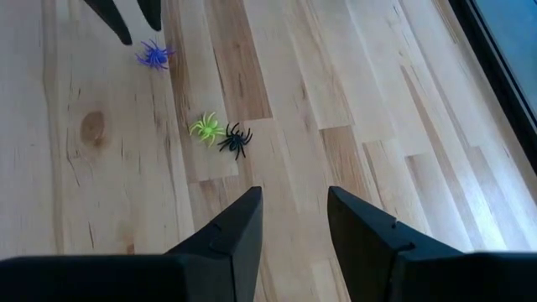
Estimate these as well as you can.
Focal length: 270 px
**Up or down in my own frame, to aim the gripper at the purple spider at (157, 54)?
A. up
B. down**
A

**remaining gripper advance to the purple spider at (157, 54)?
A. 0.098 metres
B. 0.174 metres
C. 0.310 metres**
B

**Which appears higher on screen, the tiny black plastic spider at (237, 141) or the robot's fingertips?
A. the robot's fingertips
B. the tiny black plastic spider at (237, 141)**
B

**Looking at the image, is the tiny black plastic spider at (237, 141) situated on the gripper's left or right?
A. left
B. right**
A

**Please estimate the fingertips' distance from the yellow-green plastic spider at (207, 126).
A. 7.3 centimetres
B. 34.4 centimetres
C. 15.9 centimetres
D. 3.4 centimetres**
C

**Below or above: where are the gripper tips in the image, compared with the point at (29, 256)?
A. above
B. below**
A

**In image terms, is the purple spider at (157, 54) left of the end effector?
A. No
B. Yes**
B

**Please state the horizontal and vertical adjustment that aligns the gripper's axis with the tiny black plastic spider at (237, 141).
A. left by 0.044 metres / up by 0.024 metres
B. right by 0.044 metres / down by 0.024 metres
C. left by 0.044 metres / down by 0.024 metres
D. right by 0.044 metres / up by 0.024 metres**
C

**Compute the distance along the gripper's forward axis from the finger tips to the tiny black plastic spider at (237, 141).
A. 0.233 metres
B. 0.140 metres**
B

